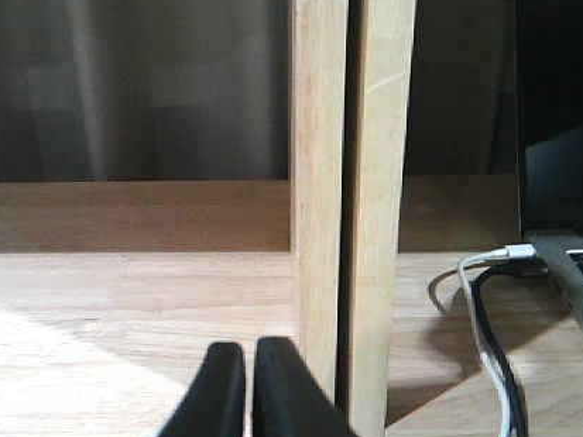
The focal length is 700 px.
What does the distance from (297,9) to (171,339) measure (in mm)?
216

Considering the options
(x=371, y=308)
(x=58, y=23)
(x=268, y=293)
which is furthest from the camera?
(x=58, y=23)

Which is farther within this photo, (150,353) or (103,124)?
(103,124)

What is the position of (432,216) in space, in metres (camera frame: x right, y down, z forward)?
(0.105, -0.001, 0.530)

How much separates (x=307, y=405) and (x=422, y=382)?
284mm

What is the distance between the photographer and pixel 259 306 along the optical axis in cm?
41.8

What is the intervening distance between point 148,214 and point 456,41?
0.302 metres

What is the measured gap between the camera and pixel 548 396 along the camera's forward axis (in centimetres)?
35.5

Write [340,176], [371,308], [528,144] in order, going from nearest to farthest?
[340,176] → [371,308] → [528,144]

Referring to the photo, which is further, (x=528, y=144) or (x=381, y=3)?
(x=528, y=144)

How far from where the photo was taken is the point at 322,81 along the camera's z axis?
0.828 feet

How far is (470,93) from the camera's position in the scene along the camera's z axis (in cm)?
63.1

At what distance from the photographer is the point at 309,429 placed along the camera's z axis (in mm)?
87

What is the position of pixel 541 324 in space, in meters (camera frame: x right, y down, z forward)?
(0.141, 0.060, 0.408)

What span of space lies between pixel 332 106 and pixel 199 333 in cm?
18.6

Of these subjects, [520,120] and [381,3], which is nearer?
[381,3]

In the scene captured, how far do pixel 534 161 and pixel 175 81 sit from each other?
0.322m

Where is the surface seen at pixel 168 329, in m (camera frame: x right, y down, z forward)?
(-0.070, 0.064, 0.398)

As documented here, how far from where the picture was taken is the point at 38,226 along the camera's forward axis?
1.687ft

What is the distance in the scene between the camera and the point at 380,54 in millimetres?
252

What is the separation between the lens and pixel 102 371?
1.197ft

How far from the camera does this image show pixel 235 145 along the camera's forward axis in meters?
0.665

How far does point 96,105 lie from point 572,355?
0.451m
